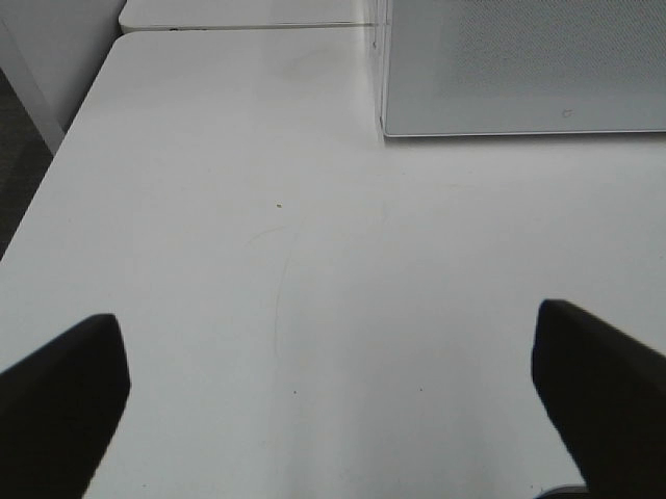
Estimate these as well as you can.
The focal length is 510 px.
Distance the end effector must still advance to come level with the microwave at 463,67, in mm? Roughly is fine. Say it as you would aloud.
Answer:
three hundred eighty-five millimetres
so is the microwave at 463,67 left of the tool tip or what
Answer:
no
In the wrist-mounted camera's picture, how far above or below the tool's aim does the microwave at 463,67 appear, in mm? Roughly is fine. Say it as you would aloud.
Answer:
up forty-two millimetres
